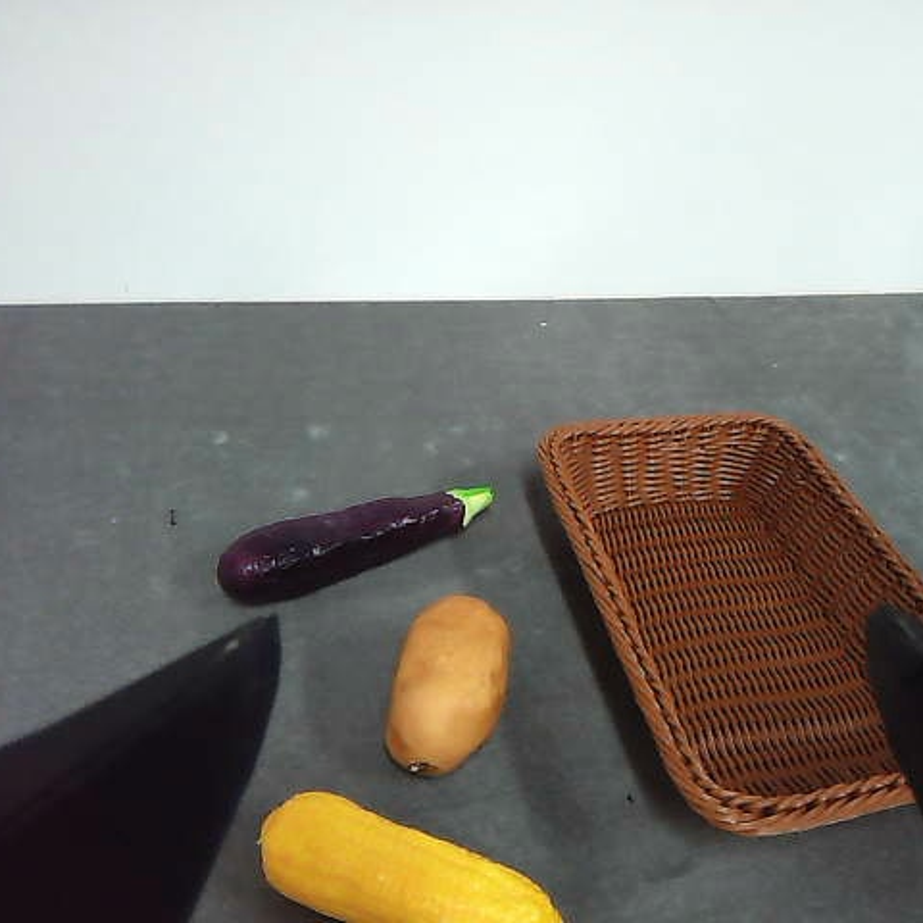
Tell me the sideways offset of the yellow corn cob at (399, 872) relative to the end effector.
7.1 centimeters to the left
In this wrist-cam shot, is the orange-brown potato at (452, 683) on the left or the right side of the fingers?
left
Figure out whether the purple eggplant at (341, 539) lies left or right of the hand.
left
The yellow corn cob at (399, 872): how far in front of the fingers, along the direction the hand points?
15.8 centimeters
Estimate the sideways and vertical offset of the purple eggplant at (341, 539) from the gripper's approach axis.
13.7 centimeters to the left; 14.8 centimeters down
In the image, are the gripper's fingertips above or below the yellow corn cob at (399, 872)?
above
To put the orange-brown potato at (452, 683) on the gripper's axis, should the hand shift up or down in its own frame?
down
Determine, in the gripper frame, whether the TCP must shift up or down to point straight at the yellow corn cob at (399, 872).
down
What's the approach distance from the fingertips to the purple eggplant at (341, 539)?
34.7 centimeters
